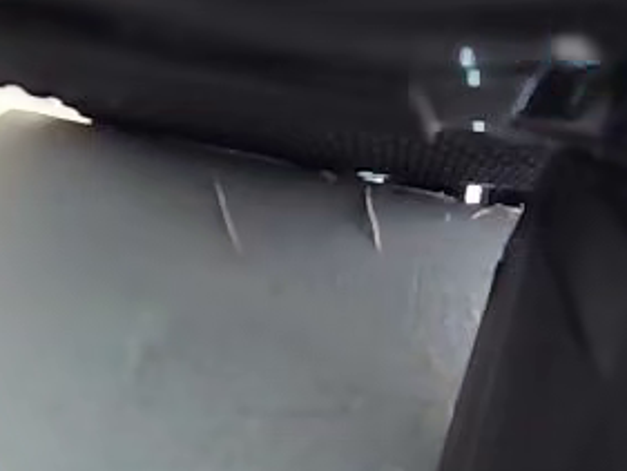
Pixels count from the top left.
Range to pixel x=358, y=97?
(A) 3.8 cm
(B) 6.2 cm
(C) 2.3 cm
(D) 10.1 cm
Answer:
(B)
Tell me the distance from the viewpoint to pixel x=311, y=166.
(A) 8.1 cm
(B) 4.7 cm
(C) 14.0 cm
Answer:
(A)
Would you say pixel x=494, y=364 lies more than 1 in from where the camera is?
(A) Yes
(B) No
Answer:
(A)
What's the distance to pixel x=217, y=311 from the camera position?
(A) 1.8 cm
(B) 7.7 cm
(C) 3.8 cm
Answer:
(B)
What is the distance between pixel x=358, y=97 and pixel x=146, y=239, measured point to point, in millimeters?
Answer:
30 mm
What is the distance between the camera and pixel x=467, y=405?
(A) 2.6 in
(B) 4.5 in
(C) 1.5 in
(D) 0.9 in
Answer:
(A)
